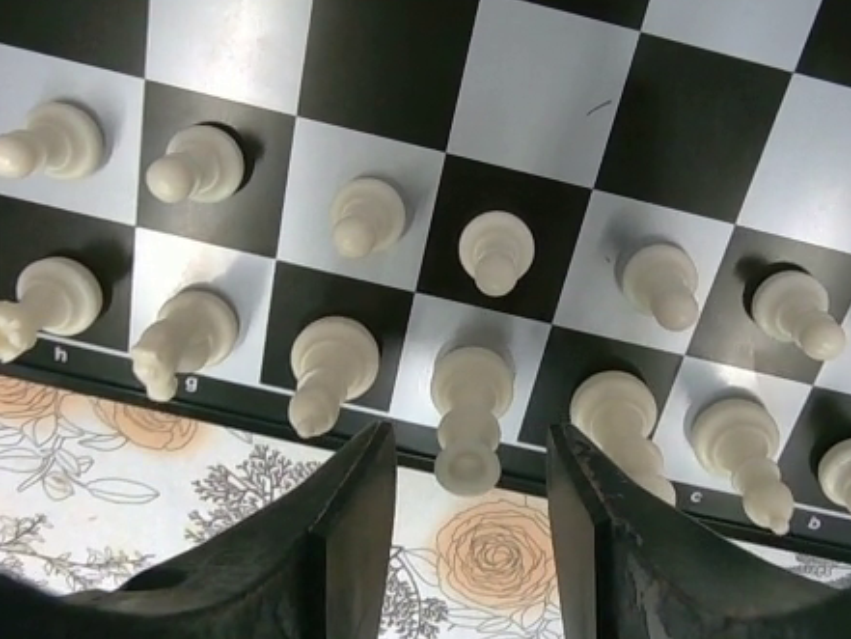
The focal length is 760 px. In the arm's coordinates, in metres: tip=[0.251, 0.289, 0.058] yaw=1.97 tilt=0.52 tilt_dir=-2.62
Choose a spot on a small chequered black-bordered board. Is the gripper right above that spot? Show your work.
Small chequered black-bordered board: at (817, 76)
Where the gripper would land: (465, 448)
Gap right in the image ≈ 0.068 m
Gap up in the image ≈ 0.069 m
Image right, in the arm's axes = (cos(yaw), sin(yaw)) = (cos(1.97), sin(1.97)) = (-0.389, 0.921)
Image up, in the arm's axes = (-sin(yaw), cos(yaw)) = (-0.921, -0.389)
Move = gap right * image right + gap up * image up = 0.068 * (-0.389, 0.921) + 0.069 * (-0.921, -0.389) = (-0.090, 0.036) m
Target = tip + move = (0.251, 0.289) + (-0.090, 0.036) = (0.161, 0.325) m
Length of the move = sqrt((-0.090)^2 + 0.036^2) = 0.097 m
Lined up (within 0.02 m)? 0.097 >= 0.02, so no
